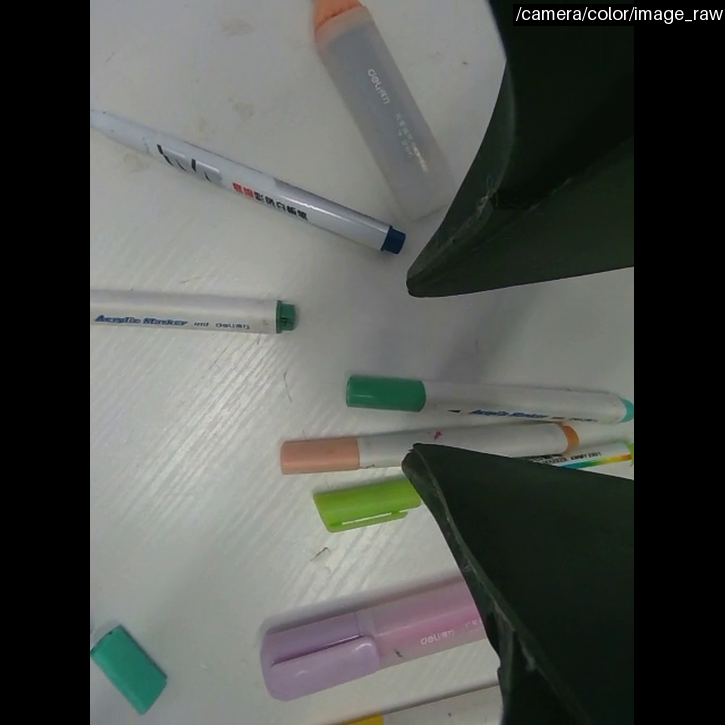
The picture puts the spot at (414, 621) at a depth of 17.4 cm.
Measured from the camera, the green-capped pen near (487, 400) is 18.5 cm away.
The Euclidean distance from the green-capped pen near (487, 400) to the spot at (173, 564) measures 14.2 cm.
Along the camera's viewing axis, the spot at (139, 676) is 16.7 cm out.
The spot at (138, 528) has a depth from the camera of 17.2 cm.
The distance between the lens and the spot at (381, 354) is 18.2 cm.
